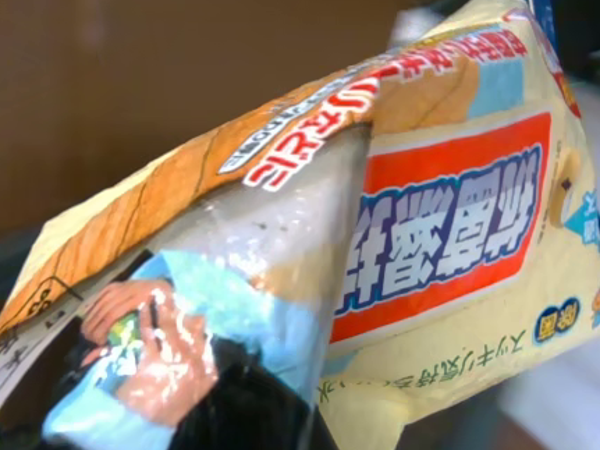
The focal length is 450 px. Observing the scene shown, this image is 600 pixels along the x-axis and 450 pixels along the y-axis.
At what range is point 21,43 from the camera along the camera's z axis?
11.13 inches

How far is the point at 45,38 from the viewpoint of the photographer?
29.1cm

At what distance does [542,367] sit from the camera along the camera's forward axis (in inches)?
23.30

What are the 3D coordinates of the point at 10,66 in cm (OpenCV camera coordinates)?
(-18.9, -10.4, 28.4)

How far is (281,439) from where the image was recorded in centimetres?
6.5

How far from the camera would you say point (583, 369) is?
55.6cm

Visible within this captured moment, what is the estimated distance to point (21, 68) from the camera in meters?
0.289

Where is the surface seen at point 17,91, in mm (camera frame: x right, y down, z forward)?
(-190, -90, 293)

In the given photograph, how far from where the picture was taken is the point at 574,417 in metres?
0.580

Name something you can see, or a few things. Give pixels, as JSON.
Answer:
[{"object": "bag", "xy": [440, 227]}]

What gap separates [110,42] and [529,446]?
0.680 m

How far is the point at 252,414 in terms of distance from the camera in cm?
7.2
